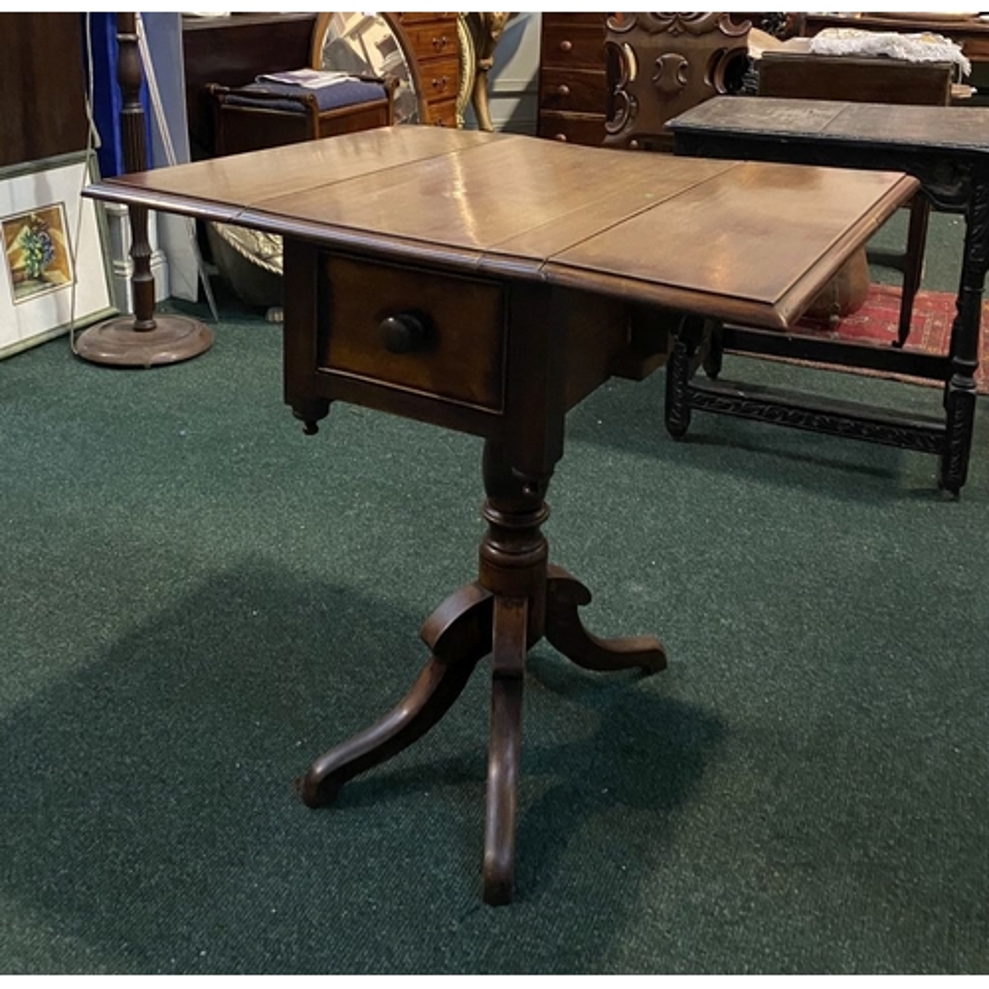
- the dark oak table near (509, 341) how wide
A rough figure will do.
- 73 cm.
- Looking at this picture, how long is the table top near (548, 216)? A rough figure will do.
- 78 cm.
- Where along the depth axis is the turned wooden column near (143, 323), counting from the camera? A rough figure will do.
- 356 cm.
